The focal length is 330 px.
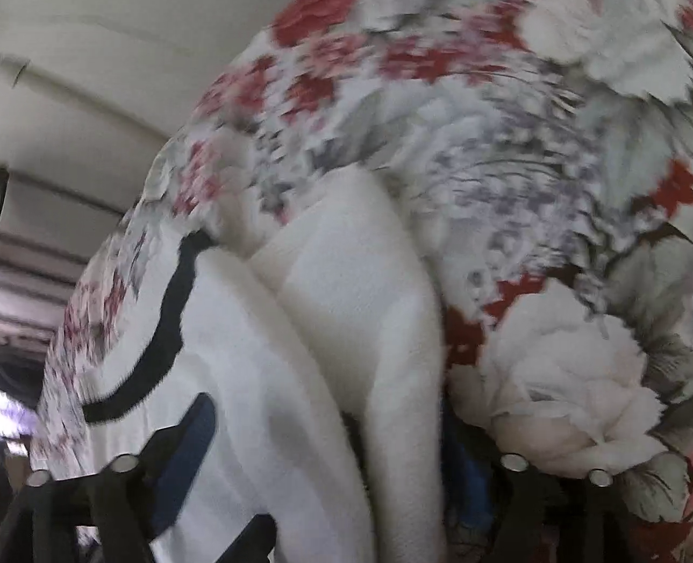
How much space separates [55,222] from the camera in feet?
2.059

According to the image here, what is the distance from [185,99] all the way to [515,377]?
0.674 meters

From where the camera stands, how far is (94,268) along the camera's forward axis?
13.46 inches

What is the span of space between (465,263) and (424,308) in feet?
0.067

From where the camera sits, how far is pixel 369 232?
0.108 m

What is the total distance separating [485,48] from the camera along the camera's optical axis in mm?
100

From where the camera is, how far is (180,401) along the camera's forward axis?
0.581 ft

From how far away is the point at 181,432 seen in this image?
75 mm

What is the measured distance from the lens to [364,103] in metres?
0.131

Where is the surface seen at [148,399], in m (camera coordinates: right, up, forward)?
(-0.152, -0.089, 0.209)

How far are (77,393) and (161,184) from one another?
1.143 ft

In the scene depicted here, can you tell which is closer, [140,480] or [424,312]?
[140,480]

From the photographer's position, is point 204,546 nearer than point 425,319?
No

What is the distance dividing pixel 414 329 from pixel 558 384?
0.044 m

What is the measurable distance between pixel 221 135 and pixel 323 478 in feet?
0.574

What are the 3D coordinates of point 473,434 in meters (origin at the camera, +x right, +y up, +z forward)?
(0.035, -0.040, 0.077)

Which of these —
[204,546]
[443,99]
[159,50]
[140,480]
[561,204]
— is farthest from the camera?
[159,50]

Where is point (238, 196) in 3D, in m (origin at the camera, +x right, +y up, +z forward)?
(-0.057, 0.047, 0.167)

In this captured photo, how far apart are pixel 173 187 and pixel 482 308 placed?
0.226m

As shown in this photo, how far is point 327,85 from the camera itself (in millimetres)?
139

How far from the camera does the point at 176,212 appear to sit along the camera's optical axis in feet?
0.691

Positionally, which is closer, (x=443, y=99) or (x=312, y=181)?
(x=443, y=99)

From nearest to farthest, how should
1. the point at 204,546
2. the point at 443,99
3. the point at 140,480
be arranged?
the point at 140,480 → the point at 443,99 → the point at 204,546
